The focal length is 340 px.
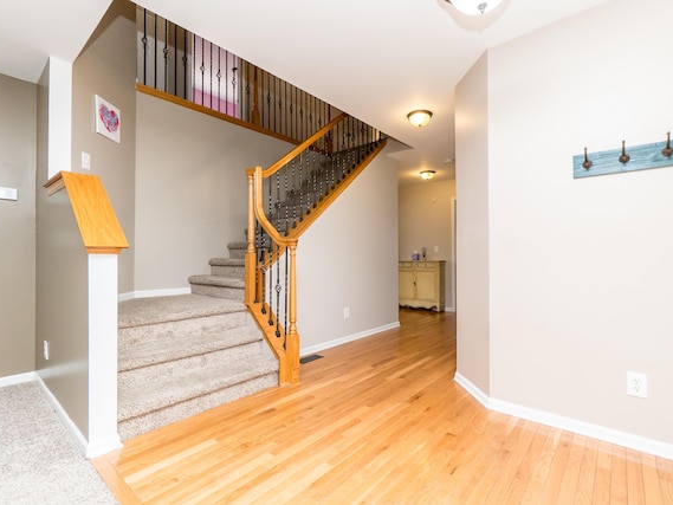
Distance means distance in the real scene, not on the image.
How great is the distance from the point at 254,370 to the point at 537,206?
227 centimetres

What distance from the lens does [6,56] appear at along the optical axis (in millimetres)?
2432

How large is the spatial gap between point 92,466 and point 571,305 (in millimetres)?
2663

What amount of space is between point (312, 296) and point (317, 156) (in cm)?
285

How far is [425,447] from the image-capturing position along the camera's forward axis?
179cm

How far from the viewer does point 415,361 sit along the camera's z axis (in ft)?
10.8

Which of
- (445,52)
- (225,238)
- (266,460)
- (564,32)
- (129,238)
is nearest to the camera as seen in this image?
(266,460)

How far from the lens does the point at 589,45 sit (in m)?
1.92

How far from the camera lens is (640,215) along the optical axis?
1.75m

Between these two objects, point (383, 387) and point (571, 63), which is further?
point (383, 387)

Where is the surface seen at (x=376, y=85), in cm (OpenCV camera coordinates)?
(36, -145, 294)

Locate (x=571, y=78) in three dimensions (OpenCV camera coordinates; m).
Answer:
(1.42, -1.05, 1.98)

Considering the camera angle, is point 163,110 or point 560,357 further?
point 163,110

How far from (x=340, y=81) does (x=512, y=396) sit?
275 centimetres

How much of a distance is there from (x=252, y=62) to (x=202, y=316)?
80.3 inches

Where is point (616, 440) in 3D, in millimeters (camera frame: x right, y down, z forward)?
(1533, 1027, 1780)

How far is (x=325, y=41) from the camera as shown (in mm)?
2358

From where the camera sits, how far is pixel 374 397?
8.03ft

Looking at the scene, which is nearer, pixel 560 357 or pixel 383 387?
pixel 560 357

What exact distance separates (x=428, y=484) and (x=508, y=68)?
8.19 feet

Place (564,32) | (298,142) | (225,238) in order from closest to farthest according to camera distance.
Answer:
(564,32) < (225,238) < (298,142)

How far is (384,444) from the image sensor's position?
6.02ft

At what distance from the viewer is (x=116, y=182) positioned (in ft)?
10.5
